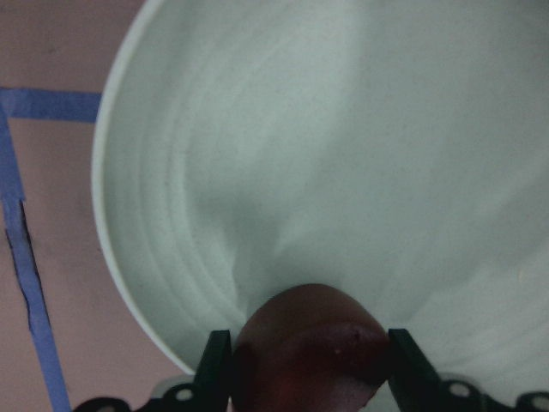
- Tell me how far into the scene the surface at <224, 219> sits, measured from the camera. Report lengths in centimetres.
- 14.7 centimetres from the camera.
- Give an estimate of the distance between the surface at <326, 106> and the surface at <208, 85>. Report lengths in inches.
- Looks like 1.5 inches.
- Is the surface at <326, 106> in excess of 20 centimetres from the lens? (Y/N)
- N.
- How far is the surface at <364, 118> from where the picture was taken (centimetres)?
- It's 12.9 centimetres away.
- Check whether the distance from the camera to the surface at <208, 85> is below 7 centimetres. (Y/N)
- N.
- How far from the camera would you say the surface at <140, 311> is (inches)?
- Approximately 5.5 inches.
